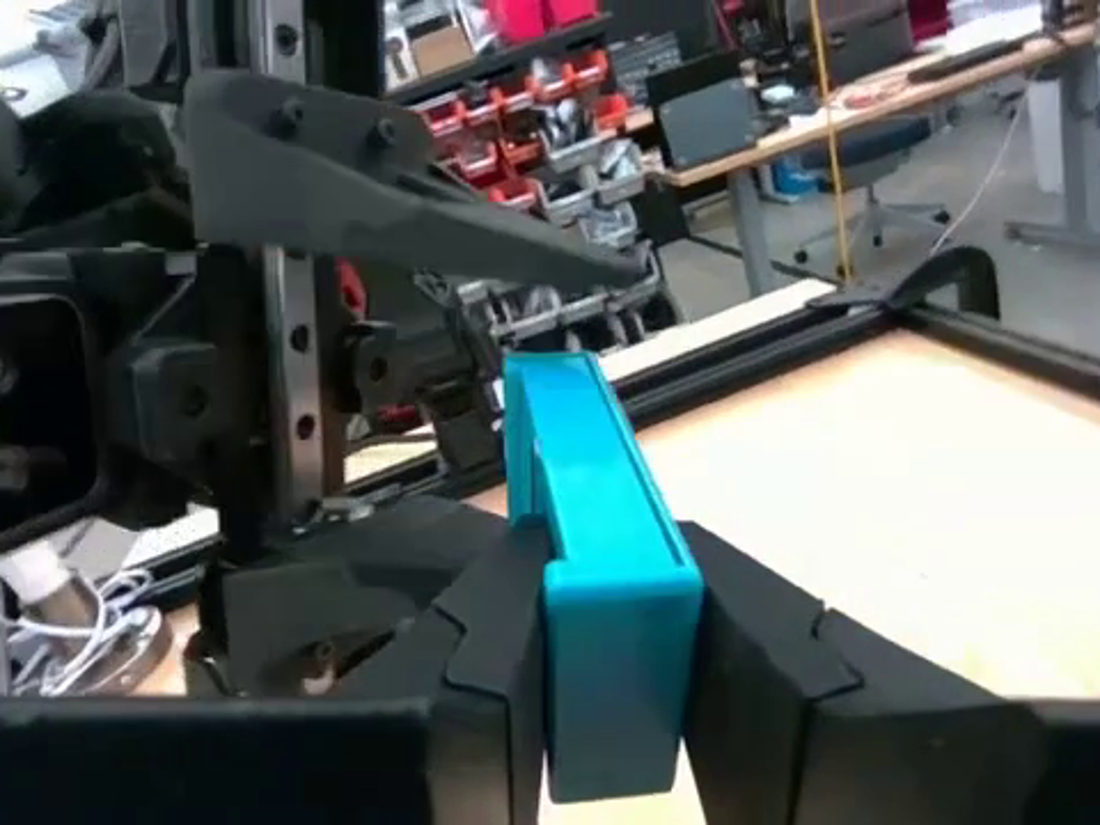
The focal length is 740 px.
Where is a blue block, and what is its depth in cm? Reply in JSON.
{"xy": [624, 583], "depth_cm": 7.7}
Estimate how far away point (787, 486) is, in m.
0.467
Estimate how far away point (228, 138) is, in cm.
13.0
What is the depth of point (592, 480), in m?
0.095
